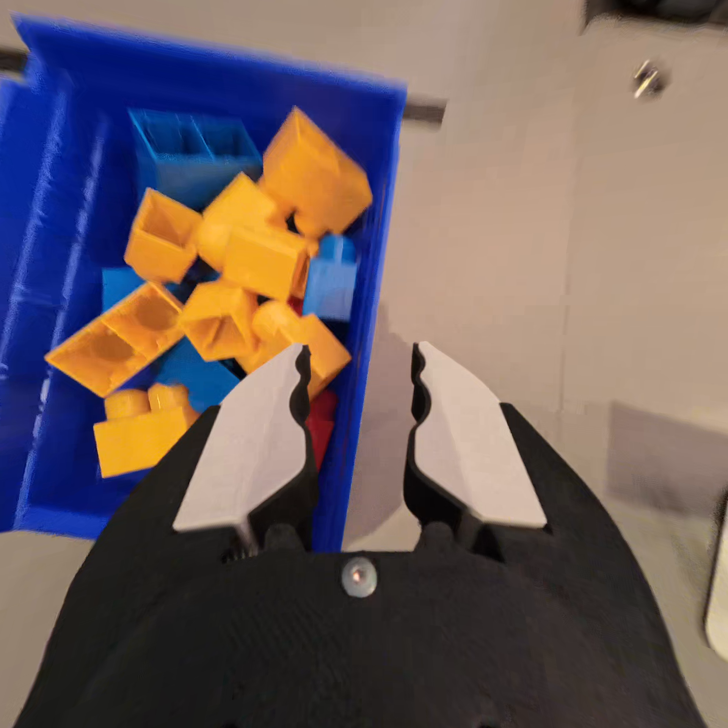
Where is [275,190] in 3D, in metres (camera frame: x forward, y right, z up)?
(0.197, -0.057, 0.112)

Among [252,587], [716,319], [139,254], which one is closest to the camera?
[252,587]

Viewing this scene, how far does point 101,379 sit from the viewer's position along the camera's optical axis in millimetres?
170

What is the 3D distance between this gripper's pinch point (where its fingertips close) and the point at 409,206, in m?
0.19

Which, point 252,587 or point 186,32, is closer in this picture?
point 252,587

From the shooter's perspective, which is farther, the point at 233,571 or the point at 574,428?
the point at 574,428

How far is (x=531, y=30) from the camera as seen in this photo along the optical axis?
285 mm

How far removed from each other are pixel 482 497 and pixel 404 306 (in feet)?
0.70

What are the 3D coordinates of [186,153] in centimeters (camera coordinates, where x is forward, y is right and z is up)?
(19.6, -11.4, 13.5)

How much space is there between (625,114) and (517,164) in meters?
0.15

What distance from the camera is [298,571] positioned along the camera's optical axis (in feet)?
0.17

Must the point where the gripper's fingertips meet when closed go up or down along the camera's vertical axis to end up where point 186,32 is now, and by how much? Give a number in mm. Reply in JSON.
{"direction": "up", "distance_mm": 289}

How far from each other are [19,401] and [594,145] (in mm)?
510

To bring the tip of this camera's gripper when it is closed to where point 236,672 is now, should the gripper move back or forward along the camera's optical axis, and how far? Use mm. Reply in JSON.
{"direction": "back", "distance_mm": 105}

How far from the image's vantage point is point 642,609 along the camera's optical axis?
0.05 m

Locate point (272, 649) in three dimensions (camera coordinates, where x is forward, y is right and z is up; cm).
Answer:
(4.3, -1.3, -4.0)

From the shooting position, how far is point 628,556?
5.7 cm

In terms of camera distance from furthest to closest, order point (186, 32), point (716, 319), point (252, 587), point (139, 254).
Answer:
point (716, 319) > point (186, 32) > point (139, 254) > point (252, 587)

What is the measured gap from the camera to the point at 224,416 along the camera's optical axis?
8.9 centimetres

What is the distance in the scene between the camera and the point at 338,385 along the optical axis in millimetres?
220

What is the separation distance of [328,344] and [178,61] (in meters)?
0.18

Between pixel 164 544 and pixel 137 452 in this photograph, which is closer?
pixel 164 544

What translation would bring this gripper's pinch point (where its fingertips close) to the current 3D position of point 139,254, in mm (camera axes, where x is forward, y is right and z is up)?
(41, -136, 60)

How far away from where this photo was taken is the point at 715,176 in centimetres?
30.8

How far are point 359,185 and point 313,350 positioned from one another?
12.0cm

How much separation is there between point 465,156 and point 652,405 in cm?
29.5

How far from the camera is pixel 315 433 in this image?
0.22 meters
